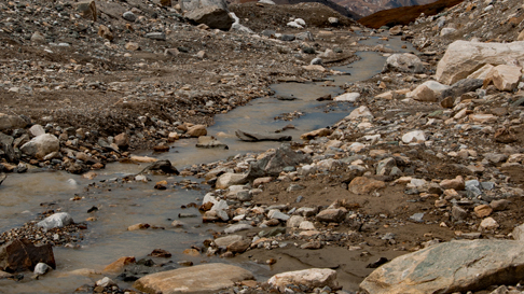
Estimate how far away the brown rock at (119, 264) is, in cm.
584.4
